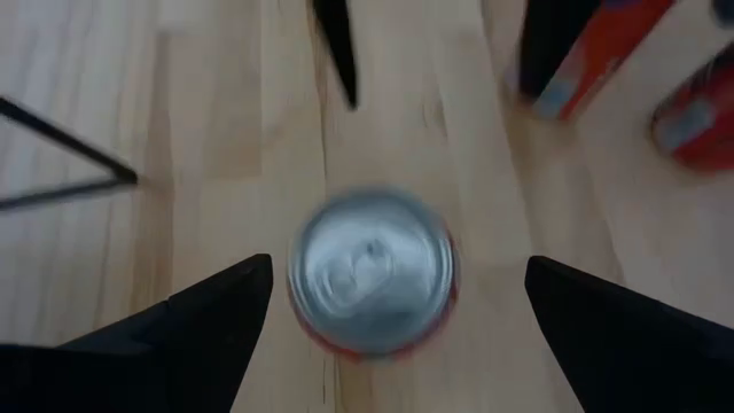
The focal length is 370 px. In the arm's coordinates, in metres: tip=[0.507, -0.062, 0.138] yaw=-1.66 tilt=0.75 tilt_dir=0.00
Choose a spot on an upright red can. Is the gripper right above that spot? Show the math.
Upright red can: at (373, 273)
Spot straight below the gripper: (404, 282)
Error right in the picture ≈ -0.010 m
Error up in the picture ≈ 0.003 m
Picture right, in the arm's axes = (cos(yaw), sin(yaw)) = (cos(-1.66), sin(-1.66)) = (-0.089, -0.996)
Picture up, in the arm's axes = (-sin(yaw), cos(yaw)) = (0.996, -0.089)
Move = error right · picture right + error up · picture up = -0.010 · (-0.089, -0.996) + 0.003 · (0.996, -0.089) = (0.004, 0.010) m
Goal = tip + move = (0.507, -0.062) + (0.004, 0.010) = (0.511, -0.052) m
Length of the move = √(0.004² + 0.010²) = 0.011 m
Lined up (within 0.02 m)? 0.011 < 0.02, so yes
